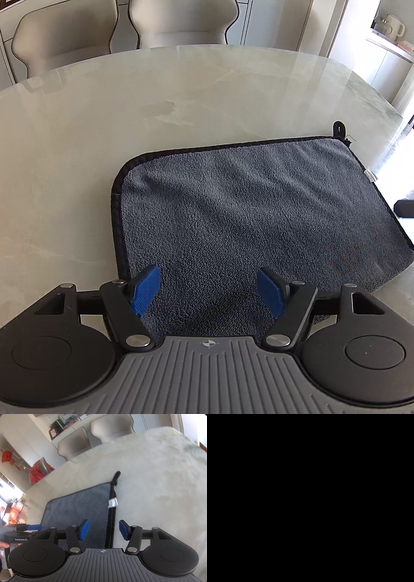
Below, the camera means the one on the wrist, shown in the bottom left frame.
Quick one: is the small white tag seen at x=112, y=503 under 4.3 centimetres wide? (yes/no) Yes.
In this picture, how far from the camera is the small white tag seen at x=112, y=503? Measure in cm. 20.4
